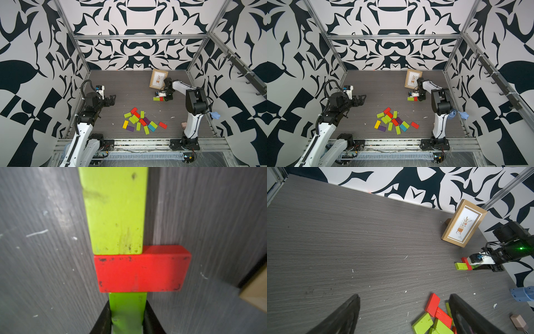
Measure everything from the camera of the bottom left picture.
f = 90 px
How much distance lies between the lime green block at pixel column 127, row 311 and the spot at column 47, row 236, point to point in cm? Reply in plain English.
From the lime green block at pixel column 127, row 311 to the spot at column 47, row 236 it is 8.1 centimetres.

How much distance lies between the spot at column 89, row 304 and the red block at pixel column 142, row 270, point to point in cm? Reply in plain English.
From the spot at column 89, row 304 to the red block at pixel column 142, row 270 it is 7.0 centimetres.

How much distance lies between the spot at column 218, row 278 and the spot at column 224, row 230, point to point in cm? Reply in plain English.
From the spot at column 218, row 278 to the spot at column 224, row 230 it is 4.4 centimetres.

